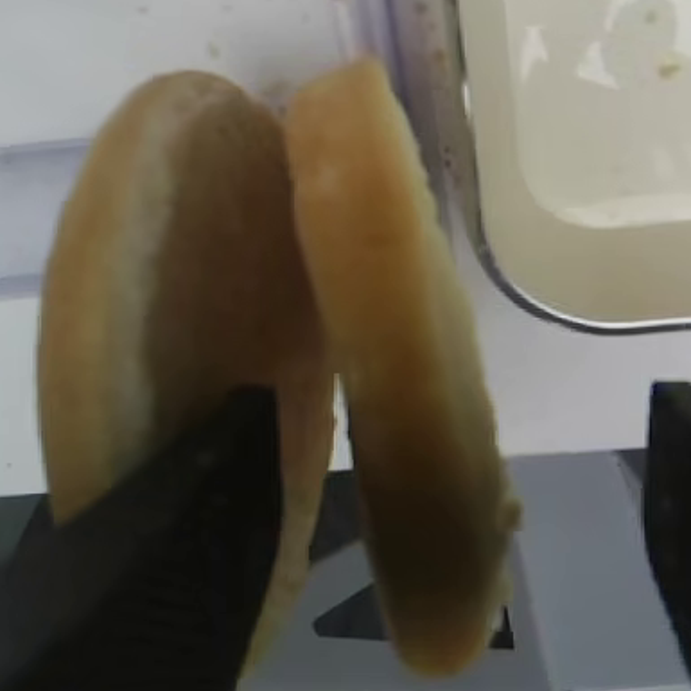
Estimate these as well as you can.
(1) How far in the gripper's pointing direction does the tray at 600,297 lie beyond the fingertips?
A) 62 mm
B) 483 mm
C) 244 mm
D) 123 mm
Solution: A
